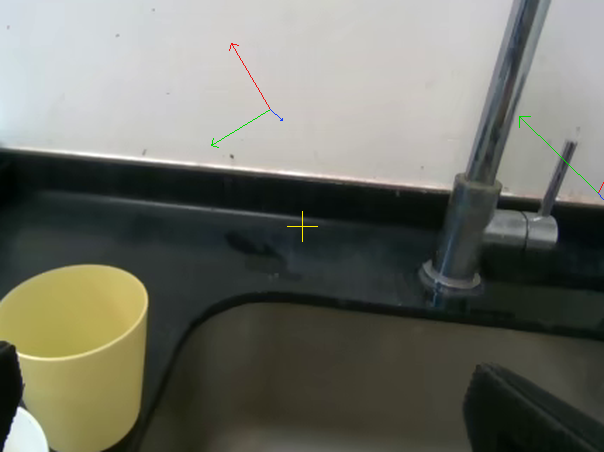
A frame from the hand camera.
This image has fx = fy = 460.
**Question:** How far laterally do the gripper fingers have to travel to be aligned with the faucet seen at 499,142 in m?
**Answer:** right 0.195 m

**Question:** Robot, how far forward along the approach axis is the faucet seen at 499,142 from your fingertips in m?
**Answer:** 0.276 m

